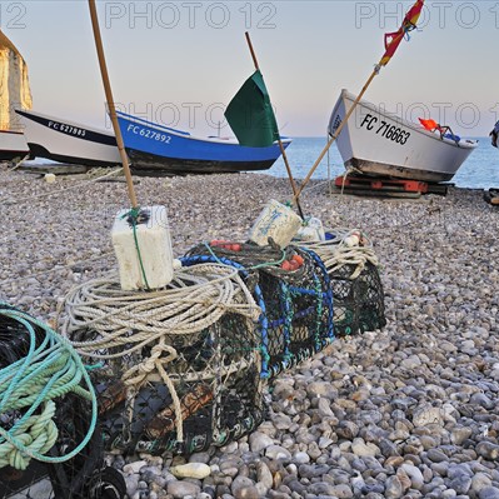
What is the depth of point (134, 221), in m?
2.402
